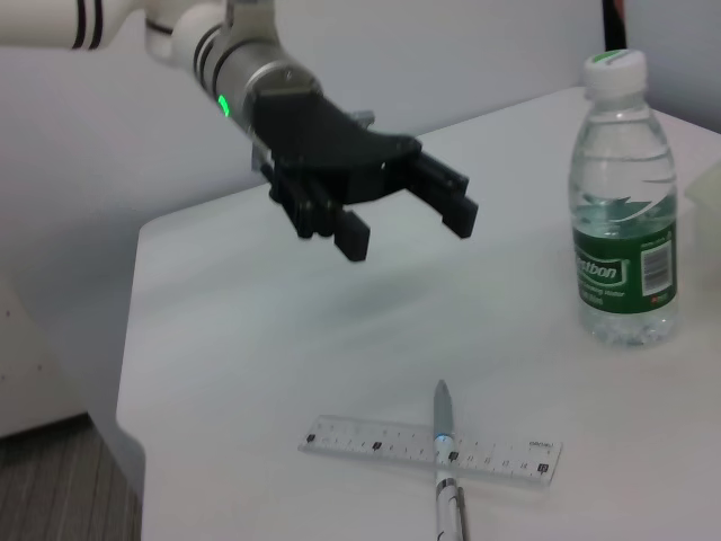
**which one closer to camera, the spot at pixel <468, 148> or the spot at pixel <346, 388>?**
The spot at pixel <346, 388>.

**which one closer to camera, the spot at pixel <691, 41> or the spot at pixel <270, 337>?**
The spot at pixel <270, 337>.

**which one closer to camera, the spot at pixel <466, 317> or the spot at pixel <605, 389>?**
The spot at pixel <605, 389>.

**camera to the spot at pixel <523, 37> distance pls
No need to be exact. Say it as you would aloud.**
Eight hundred forty-five millimetres.

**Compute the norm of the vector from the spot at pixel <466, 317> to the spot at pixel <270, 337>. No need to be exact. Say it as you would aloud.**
One hundred fifty-five millimetres.

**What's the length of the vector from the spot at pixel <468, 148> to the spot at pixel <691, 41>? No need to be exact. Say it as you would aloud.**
Two hundred fifty-five millimetres.

